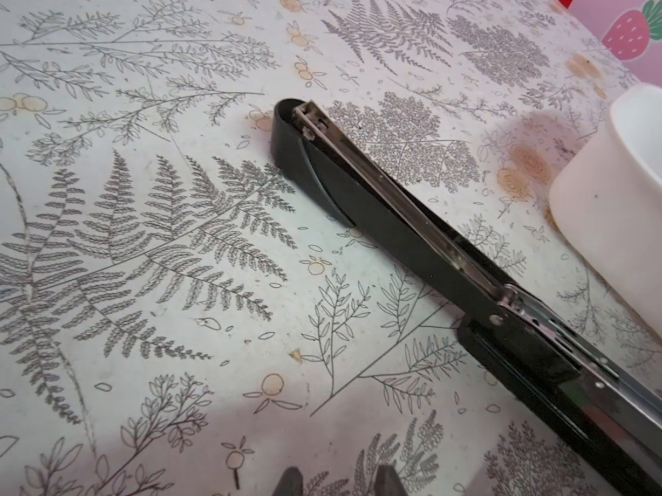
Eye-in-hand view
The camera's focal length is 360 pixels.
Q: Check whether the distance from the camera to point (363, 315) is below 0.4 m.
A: yes
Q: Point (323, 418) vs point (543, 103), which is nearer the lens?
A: point (323, 418)
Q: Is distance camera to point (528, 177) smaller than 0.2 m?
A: no
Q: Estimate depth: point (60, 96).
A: approximately 0.181 m
